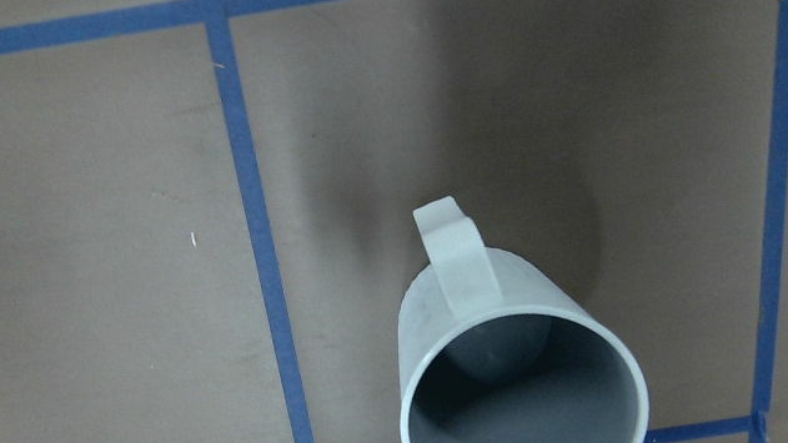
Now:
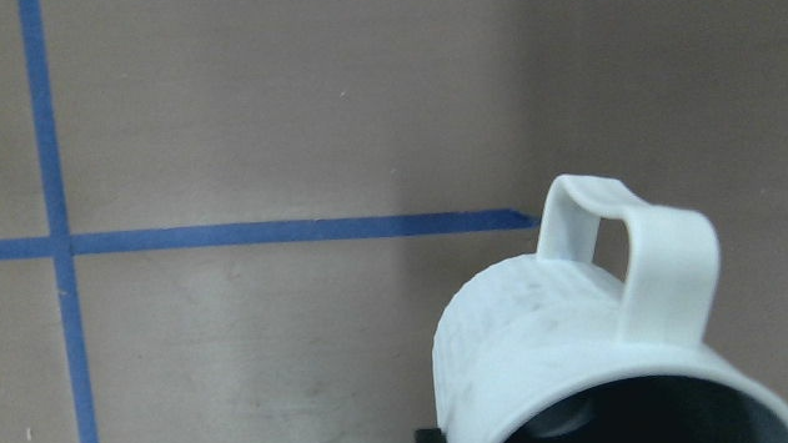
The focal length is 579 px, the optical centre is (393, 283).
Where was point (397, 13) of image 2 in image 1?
out of view
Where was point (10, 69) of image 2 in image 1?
out of view
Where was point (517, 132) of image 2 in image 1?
out of view
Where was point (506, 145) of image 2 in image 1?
out of view
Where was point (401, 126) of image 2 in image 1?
out of view
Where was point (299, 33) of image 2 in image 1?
out of view
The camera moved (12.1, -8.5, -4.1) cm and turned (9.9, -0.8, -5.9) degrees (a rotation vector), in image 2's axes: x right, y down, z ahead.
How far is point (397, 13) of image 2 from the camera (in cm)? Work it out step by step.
Match in image 1: out of view, so can't triangulate
Depth ≈ 26.3 cm
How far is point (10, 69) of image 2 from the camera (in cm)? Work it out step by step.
Match in image 1: out of view, so can't triangulate
Depth ≈ 26.6 cm
